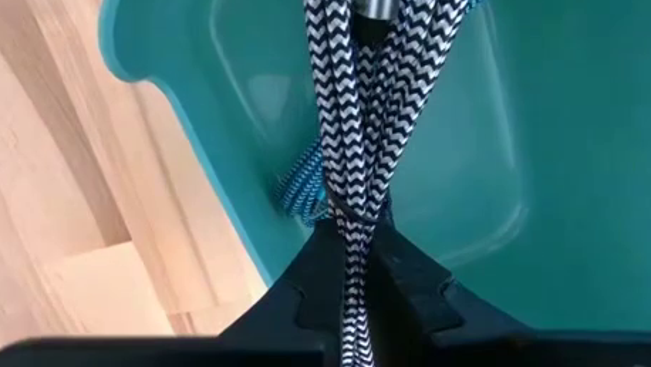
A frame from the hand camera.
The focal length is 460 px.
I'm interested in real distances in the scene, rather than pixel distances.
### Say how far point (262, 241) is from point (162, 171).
Estimated: 66 mm.

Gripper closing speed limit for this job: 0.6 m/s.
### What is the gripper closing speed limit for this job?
The gripper closing speed limit is 0.6 m/s.

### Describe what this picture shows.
A dark gripper holds a bundled black-and-white zigzag-patterned cord above a teal plastic bin, which has a blue patterned cord in it and sits on a light wooden surface.

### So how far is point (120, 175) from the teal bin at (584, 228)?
Estimated: 212 mm.

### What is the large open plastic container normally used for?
Holding or storing things

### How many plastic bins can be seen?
One

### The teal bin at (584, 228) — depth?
Maybe 212 mm.

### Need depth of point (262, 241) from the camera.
Point (262, 241) sits about 183 mm away.

